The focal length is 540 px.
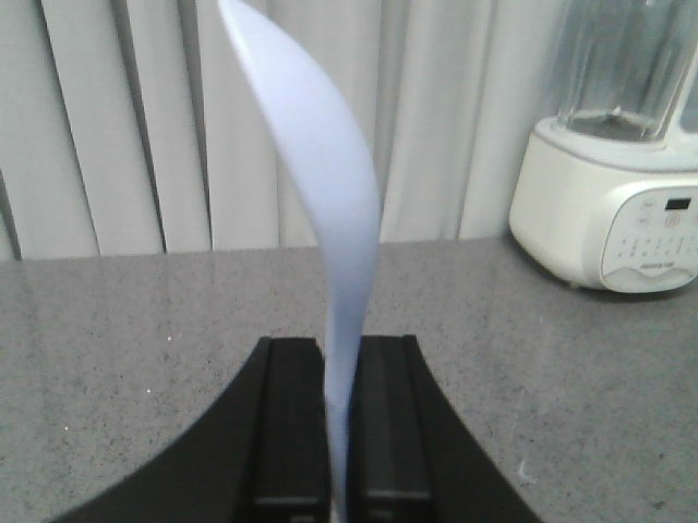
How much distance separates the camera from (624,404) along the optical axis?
510 mm

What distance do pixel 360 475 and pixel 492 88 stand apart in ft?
2.29

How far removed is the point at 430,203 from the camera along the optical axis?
76.6 centimetres

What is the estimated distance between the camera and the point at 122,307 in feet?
2.02

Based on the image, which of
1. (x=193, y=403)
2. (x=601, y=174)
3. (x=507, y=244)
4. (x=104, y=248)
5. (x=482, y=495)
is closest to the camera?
(x=482, y=495)

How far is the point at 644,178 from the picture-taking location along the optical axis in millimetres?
588

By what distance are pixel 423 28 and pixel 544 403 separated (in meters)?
0.44

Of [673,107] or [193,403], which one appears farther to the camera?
[673,107]

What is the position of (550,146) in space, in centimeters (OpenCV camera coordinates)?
(26.0, -11.4, 66.0)

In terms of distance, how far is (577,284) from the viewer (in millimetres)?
676

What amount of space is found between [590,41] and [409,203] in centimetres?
29.0

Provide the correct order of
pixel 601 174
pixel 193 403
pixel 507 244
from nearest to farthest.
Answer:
pixel 193 403 → pixel 601 174 → pixel 507 244

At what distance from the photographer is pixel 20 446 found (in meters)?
0.44

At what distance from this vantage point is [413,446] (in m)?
0.08

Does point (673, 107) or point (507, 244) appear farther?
point (507, 244)

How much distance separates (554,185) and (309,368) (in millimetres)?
618

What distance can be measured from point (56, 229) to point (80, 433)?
31.6cm

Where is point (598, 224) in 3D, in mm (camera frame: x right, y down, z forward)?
(294, -17, 611)

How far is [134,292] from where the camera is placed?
0.64 meters

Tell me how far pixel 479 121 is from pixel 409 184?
0.409 ft

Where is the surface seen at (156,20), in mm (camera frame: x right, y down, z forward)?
(-195, -238, 586)

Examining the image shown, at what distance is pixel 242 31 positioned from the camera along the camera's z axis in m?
0.09
